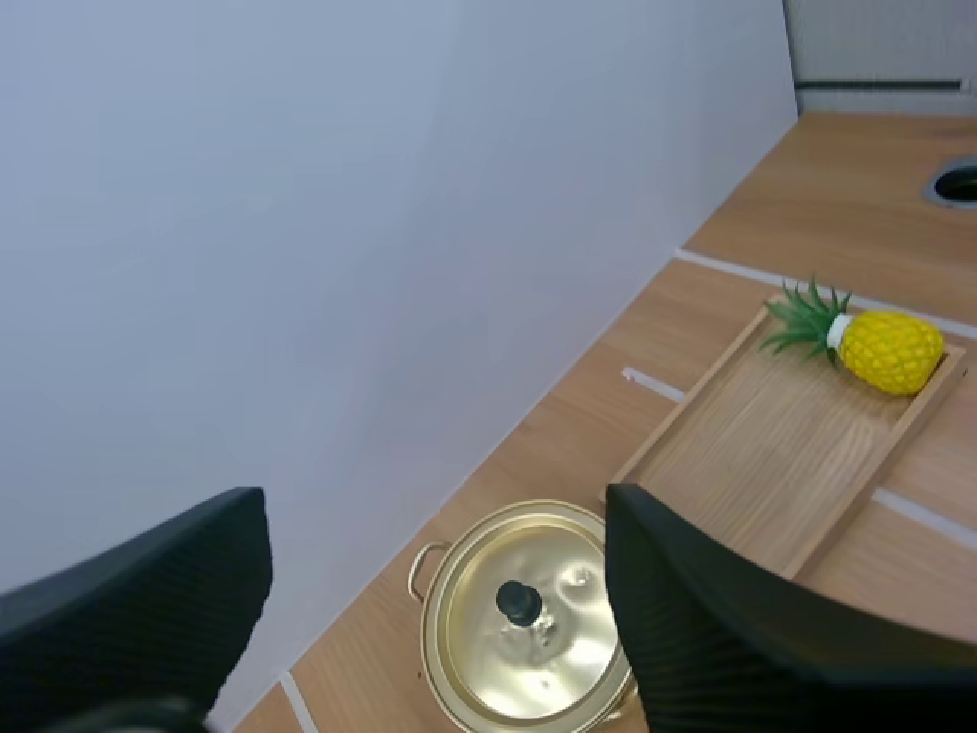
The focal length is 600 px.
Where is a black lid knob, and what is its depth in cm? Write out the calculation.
Position in the image: (521, 602)
Edges: (502, 584), (536, 619)
Apparent span = √((536 − 502)² + (619 − 584)²) = 49 px
Actual span ≈ 3.3 cm
Depth = focal length × actual span ÷ apparent span = 600 × 3.3 ÷ 49 = 40.4 cm
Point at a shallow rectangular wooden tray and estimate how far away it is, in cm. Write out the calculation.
Position in the image: (771, 454)
Edges: (717, 362), (877, 482)
Apparent span = √((877 − 717)² + (482 − 362)²) = 200 px
Actual span ≈ 16.3 cm
Depth = focal length × actual span ÷ apparent span = 600 × 16.3 ÷ 200 = 48.9 cm
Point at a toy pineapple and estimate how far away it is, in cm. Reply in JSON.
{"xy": [893, 350], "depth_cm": 43.4}
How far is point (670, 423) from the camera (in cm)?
52.8
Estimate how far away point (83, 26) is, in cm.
31.4
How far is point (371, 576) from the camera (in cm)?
59.8
